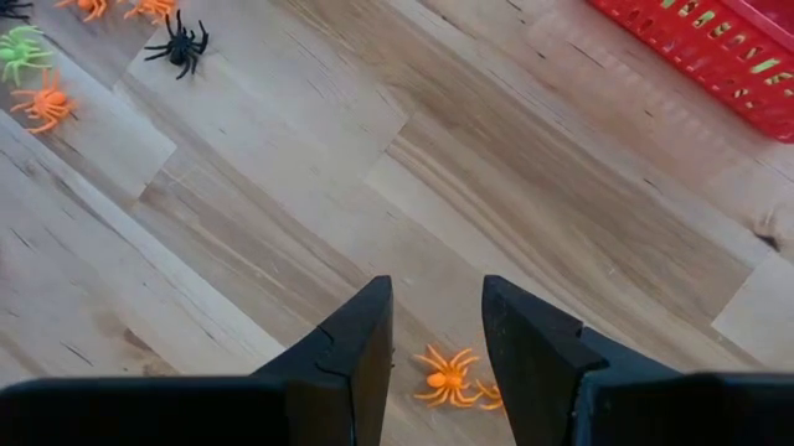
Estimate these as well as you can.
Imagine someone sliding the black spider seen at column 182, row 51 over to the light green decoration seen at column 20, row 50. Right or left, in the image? Left
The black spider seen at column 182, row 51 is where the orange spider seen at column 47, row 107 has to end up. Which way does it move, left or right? Right
